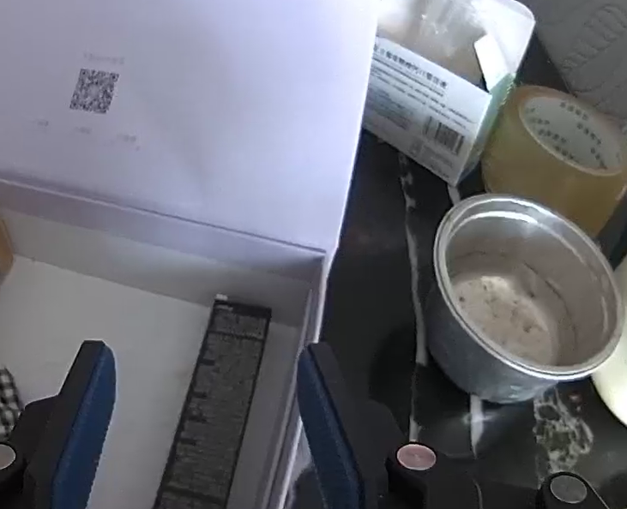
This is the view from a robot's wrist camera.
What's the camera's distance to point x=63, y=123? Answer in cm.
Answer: about 20.0 cm
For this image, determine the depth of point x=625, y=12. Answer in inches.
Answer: about 16.8 in
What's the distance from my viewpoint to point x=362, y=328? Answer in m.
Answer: about 0.256 m
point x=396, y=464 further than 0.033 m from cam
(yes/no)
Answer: yes
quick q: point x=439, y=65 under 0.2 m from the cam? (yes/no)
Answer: no
